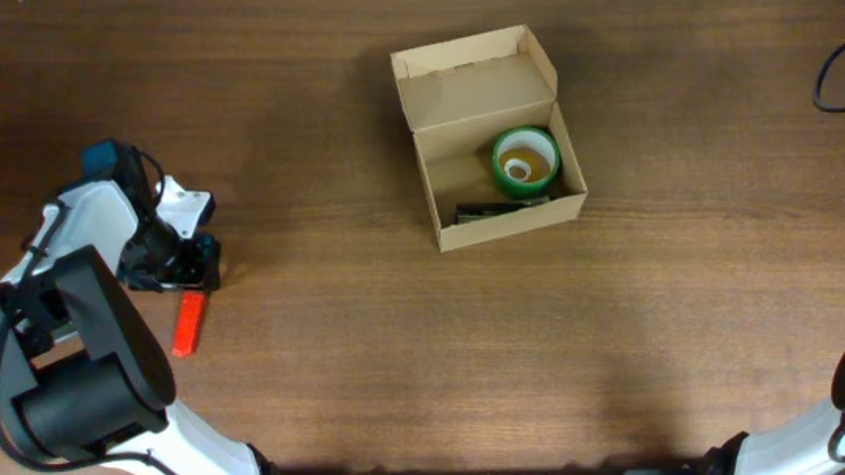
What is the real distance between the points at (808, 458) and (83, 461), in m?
0.551
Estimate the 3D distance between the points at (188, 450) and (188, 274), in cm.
30.0
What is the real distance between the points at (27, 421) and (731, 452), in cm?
61.6
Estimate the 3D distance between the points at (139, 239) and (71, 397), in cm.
28.5
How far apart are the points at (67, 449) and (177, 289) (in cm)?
35.9
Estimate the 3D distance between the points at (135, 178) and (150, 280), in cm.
17.4
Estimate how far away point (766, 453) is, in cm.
64.6
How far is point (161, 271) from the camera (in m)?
0.797
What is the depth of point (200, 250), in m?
0.836
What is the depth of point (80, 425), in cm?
47.4
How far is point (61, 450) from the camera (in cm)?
48.0
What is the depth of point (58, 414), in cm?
46.9
